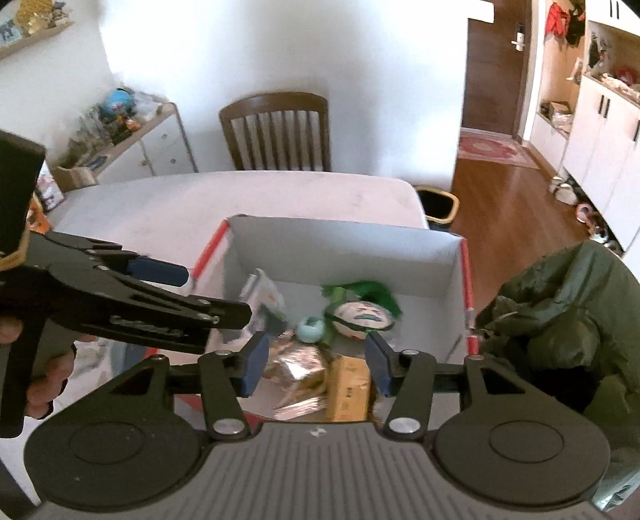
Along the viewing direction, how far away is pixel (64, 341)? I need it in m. 0.125
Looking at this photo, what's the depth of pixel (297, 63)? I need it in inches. 39.4
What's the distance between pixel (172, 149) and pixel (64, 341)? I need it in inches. 53.5
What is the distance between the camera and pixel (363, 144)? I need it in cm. 123.7
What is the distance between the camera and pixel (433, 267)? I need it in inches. 13.2
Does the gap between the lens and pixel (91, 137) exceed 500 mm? Yes.
